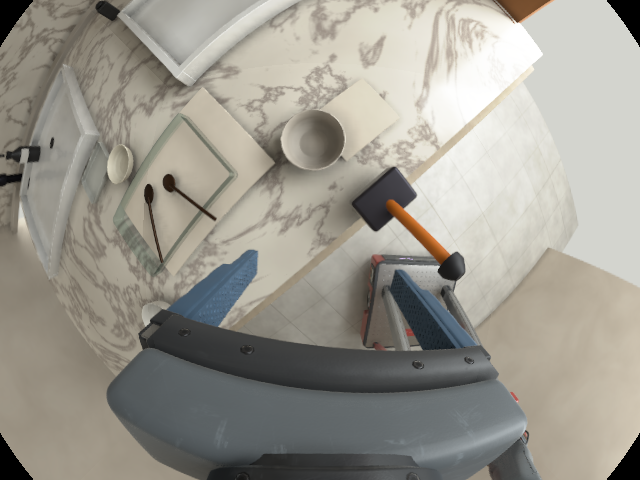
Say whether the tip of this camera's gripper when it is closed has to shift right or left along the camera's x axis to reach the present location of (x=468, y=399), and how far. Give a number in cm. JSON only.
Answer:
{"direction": "right", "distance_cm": 4.0}

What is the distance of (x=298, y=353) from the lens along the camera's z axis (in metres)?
0.068

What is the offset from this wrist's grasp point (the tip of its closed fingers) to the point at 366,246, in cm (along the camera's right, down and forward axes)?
(27.3, 0.9, 112.3)

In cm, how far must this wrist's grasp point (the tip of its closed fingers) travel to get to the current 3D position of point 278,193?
22.2

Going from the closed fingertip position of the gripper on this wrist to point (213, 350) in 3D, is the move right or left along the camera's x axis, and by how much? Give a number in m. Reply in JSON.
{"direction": "left", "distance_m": 0.039}

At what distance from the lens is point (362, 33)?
30.2cm

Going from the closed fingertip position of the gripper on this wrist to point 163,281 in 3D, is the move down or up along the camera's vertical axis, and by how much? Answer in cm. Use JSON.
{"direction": "down", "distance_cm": 6.7}

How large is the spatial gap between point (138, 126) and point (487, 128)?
71.72 inches

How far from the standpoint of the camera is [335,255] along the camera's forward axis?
1.346 metres

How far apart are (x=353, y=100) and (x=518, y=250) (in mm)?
1851

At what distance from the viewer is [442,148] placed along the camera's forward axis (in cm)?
40.9

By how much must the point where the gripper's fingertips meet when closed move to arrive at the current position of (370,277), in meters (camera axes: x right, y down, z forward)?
(0.286, 0.187, 1.062)

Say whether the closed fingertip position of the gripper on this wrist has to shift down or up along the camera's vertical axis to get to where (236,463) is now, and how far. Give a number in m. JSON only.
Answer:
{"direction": "down", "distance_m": 0.018}

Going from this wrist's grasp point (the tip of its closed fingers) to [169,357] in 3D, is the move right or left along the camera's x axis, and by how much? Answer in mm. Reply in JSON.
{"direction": "left", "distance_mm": 51}

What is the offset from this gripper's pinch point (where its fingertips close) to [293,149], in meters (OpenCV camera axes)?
(-0.049, -0.180, 0.145)

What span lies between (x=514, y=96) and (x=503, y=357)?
196.7 cm

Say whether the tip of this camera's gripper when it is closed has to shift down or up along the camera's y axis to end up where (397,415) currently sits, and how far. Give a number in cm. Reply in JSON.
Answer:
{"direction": "down", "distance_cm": 1.6}

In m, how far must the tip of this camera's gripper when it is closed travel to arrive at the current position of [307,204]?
0.203

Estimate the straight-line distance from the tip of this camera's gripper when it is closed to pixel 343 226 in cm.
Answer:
19.8

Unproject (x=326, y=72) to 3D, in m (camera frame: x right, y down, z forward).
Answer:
(0.012, -0.302, 0.328)
